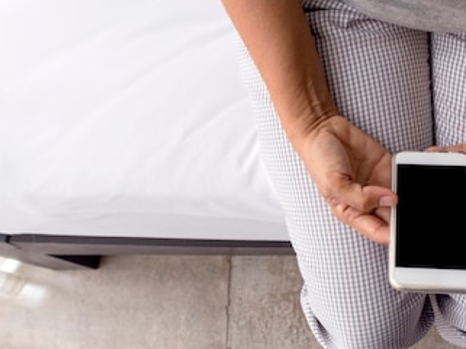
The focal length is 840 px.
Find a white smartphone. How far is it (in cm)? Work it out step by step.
Location: (434, 224)
Edges: (430, 153), (439, 291)
Size in the image = √((439 - 430)² + (291 - 153)²) = 138 px
Actual size ≈ 13.6 cm
Depth = focal length · actual size / size in the image = 840 · 13.6 / 138 = 82.8 cm
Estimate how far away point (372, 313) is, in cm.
94.4
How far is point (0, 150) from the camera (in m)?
0.976
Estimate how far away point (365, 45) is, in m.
0.930
